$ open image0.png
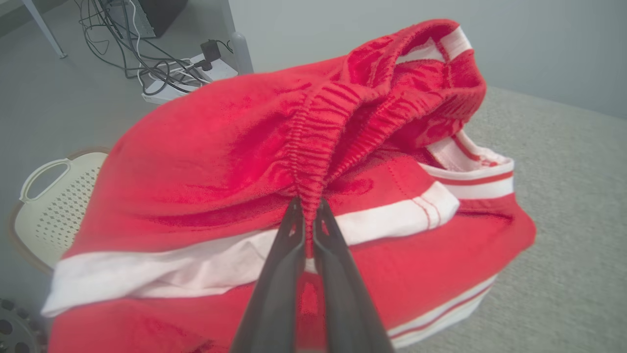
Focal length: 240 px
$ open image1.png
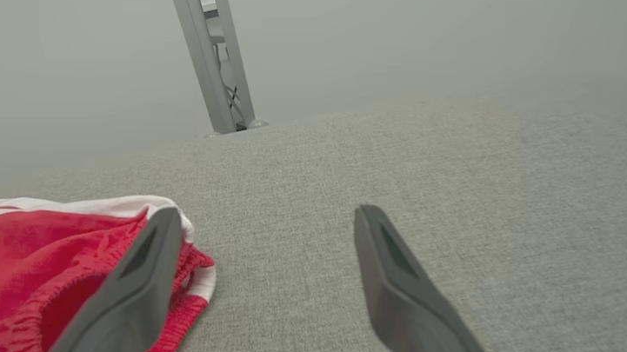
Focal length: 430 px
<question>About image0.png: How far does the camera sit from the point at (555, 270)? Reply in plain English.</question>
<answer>The point at (555, 270) sits about 14.2 cm away.</answer>
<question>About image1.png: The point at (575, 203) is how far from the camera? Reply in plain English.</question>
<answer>The depth is 24.0 cm.</answer>
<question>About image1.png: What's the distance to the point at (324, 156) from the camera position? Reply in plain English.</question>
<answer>Approximately 31.6 cm.</answer>
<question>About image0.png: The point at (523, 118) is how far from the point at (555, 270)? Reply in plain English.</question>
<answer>approx 15.5 cm</answer>
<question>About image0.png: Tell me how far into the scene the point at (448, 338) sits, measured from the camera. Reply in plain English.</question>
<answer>Depth: 12.7 cm.</answer>
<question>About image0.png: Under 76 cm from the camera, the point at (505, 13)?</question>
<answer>Yes</answer>
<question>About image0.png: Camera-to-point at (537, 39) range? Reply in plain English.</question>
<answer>Depth: 40.3 cm.</answer>
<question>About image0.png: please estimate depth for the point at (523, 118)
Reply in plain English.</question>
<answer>Roughly 22.5 cm.</answer>
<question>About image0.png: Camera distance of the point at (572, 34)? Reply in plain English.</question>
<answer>About 37.8 cm.</answer>
